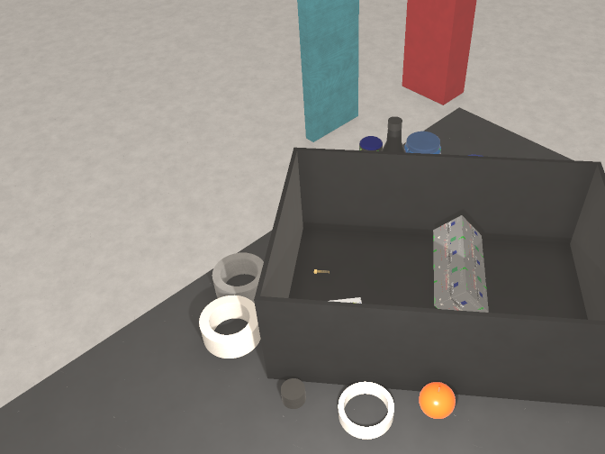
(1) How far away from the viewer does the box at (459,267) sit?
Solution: ~3.8 ft
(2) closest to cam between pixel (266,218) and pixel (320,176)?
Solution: pixel (320,176)
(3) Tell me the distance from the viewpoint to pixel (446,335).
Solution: ~3.1 ft
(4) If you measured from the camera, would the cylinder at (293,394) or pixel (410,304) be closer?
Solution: the cylinder at (293,394)
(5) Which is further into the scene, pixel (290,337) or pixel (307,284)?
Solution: pixel (307,284)
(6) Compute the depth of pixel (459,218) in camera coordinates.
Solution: ~4.1 ft
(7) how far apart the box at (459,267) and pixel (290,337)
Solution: ~1.2 ft
